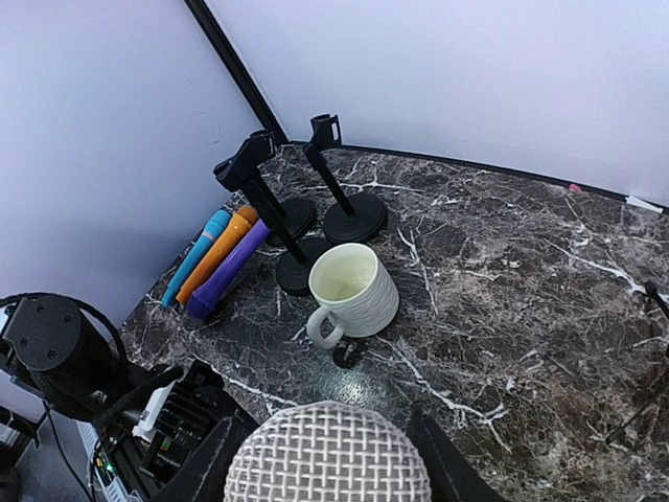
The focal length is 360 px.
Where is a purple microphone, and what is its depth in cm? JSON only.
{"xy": [203, 302], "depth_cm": 58.3}
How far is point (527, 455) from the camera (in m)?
0.286
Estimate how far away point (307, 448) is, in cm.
6.0
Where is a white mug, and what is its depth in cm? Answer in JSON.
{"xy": [370, 290], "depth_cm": 40.9}
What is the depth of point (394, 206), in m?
0.593
